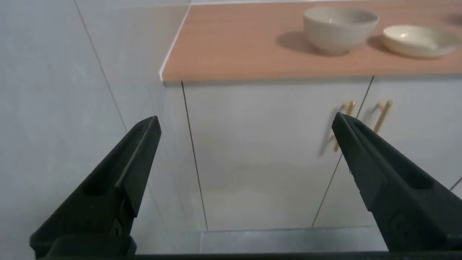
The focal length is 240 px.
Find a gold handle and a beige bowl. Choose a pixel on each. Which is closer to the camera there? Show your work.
Gold handle: pixel (384, 107), depth ≈ 51.6 cm
Beige bowl: pixel (339, 27), depth ≈ 41.6 cm
Compare the depths: 41.6 < 51.6
Closer: beige bowl
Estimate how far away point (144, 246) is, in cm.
33.0
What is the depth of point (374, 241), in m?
0.936
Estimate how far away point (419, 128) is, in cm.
56.4
